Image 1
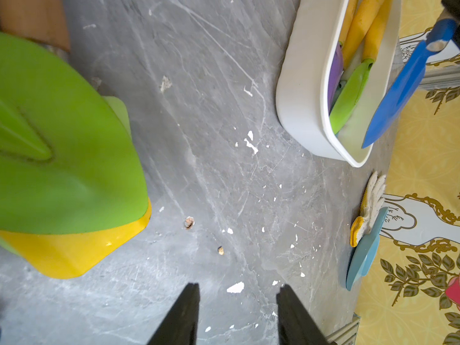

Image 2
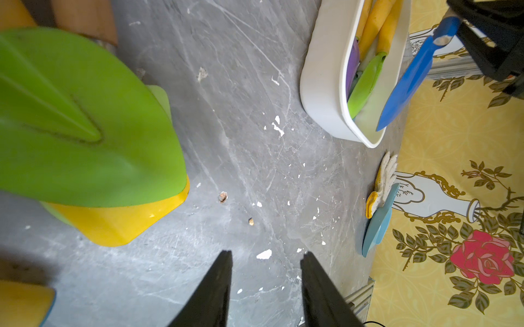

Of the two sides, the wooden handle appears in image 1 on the left.
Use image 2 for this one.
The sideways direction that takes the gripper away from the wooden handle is right.
